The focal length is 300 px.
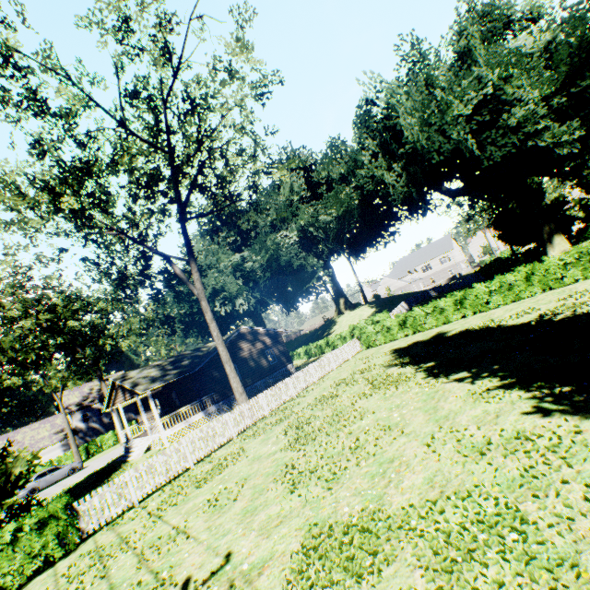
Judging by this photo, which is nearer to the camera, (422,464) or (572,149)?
(422,464)

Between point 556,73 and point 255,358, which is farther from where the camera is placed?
point 255,358

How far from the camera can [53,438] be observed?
46.8m

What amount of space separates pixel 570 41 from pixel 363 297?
39.9 meters

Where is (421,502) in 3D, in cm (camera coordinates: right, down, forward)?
(231, 378, 537)

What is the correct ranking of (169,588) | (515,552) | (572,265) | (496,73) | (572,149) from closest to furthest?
(515,552)
(169,588)
(572,265)
(496,73)
(572,149)

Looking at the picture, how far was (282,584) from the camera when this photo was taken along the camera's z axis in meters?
4.84

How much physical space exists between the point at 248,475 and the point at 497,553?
8.00 m

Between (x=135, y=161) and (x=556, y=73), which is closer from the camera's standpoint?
(x=135, y=161)

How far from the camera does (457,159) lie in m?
24.7

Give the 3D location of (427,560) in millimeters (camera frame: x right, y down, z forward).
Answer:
(1874, 3768, 4180)

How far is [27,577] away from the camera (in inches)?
380

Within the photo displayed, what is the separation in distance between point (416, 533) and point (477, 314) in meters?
19.2

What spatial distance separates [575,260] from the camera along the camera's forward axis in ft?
55.4

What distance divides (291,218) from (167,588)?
130ft

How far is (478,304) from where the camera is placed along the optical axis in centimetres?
2039

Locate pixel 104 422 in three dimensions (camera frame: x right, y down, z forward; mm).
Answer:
(-33133, 22222, 51344)

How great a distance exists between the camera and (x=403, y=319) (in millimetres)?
23453

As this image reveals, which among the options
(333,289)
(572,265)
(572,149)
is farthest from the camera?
(333,289)

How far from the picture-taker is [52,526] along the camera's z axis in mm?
9883

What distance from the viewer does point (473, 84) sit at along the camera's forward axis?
21.1 meters

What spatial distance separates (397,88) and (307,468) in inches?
1249

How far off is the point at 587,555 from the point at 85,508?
14.1m
